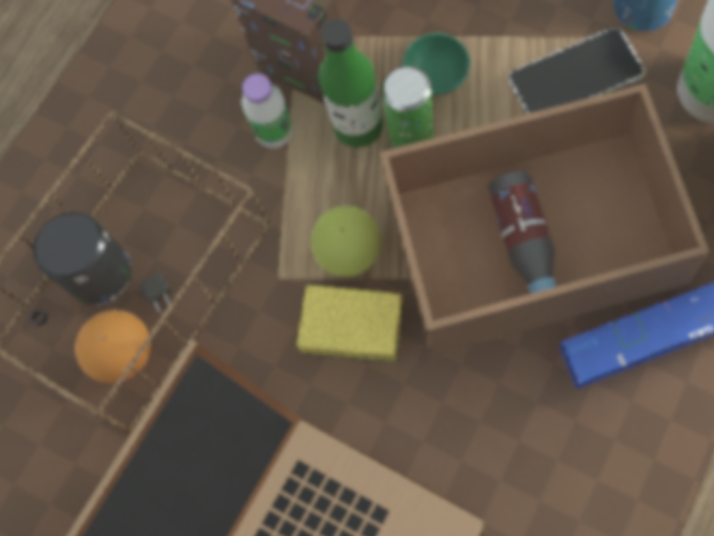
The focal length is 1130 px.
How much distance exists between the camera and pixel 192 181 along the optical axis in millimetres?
1344

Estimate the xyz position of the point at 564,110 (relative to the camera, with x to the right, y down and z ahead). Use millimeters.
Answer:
(224, -169, 1200)

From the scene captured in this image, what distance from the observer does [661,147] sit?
3.872ft

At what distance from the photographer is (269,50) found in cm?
129.3

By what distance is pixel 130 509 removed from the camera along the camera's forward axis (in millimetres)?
1085

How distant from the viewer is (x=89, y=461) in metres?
1.267

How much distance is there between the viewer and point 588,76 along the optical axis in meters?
1.330

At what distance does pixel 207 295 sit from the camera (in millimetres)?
1264

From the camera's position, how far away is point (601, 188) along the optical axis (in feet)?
4.244

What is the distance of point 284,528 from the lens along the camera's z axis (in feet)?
3.980
